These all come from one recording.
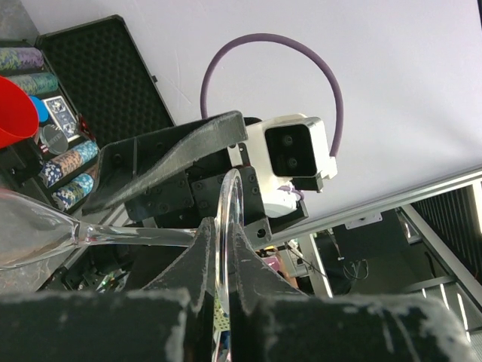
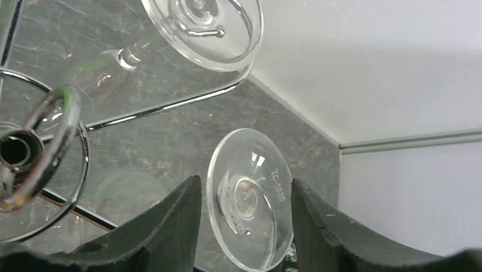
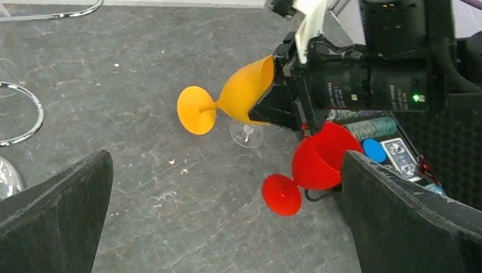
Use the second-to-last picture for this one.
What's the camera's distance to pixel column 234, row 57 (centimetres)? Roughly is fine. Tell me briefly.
About 16 cm.
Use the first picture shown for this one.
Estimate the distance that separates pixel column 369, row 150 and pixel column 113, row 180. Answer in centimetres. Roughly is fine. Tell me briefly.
78 cm or so.
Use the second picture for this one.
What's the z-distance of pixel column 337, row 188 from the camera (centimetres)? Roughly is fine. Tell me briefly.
Looks like 96 cm.
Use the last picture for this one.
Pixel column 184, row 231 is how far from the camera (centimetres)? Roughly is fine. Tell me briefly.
Somewhere near 56 cm.
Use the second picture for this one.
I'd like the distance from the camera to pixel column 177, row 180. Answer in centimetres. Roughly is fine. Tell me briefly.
Roughly 53 cm from the viewpoint.
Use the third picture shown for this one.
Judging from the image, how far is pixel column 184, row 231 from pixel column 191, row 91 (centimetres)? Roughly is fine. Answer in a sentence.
That's roughly 20 cm.
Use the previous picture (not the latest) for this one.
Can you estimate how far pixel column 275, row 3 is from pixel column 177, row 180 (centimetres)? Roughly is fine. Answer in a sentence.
They're about 34 cm apart.
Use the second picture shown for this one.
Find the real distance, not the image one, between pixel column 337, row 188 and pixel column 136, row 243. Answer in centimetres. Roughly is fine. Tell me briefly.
95 cm or so.
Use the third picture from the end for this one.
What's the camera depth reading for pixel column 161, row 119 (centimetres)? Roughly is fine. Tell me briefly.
Roughly 82 cm from the viewpoint.
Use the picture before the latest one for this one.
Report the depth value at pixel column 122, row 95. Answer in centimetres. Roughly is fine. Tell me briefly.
48 cm or so.
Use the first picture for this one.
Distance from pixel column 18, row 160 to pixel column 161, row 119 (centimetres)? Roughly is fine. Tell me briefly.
About 37 cm, straight-line.
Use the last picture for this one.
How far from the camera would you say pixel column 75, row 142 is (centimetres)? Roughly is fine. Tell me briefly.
Looks like 56 cm.
